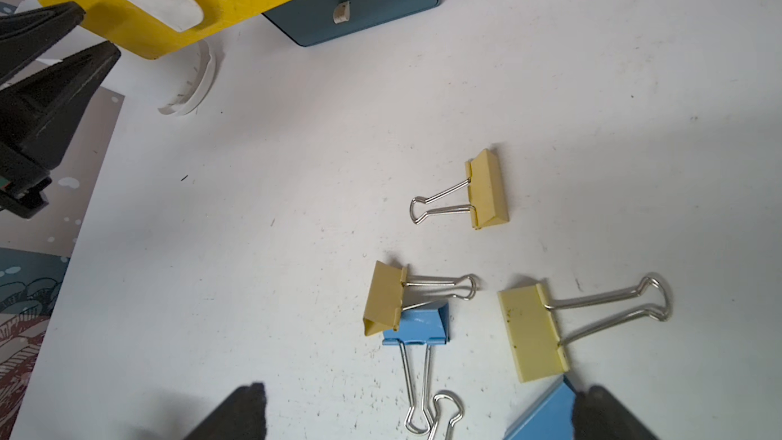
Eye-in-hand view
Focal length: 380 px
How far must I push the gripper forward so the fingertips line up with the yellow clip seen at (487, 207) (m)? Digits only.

0.180

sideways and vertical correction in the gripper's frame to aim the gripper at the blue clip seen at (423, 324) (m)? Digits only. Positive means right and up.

[0.004, -0.114]

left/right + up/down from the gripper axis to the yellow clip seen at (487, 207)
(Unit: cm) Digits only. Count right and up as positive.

[5.0, -4.7]

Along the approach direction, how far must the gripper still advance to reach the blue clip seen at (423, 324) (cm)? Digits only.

14.0

